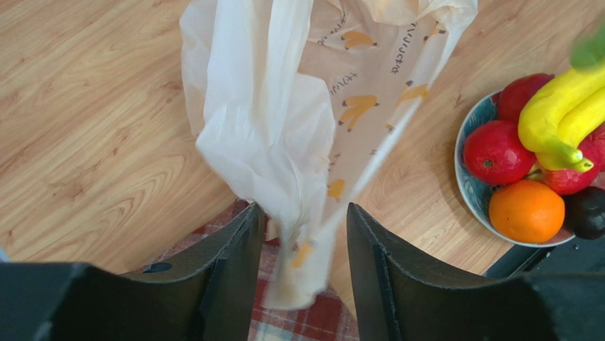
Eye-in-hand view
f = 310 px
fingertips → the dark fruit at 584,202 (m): 0.400
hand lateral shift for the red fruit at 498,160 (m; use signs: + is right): 0.219
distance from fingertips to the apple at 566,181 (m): 0.367
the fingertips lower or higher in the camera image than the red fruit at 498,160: lower
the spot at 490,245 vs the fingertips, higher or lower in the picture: lower
